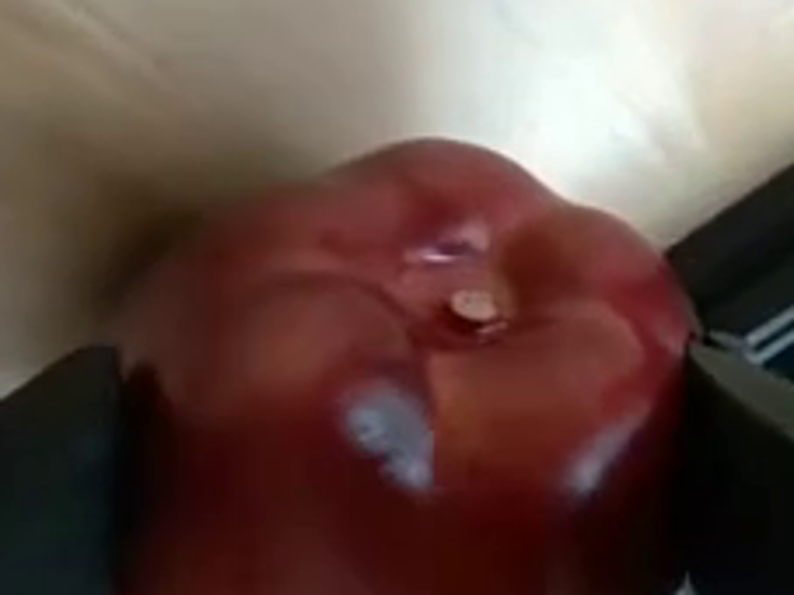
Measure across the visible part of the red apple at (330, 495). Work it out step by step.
Physical size ≈ 4.6 cm
Endpoints: (134, 495), (666, 495)
Size in the image = 666 - 134 = 532 px
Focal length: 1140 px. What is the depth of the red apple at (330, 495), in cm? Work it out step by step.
Distance = focal length · physical size / size in the image = 1140 · 4.6 / 532 = 9.9 cm
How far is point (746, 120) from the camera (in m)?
0.18
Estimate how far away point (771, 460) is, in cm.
8.4
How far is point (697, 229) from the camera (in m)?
0.20
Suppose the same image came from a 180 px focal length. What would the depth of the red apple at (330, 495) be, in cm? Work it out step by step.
Distance = focal length · physical size / size in the image = 180 · 4.6 / 532 = 1.6 cm
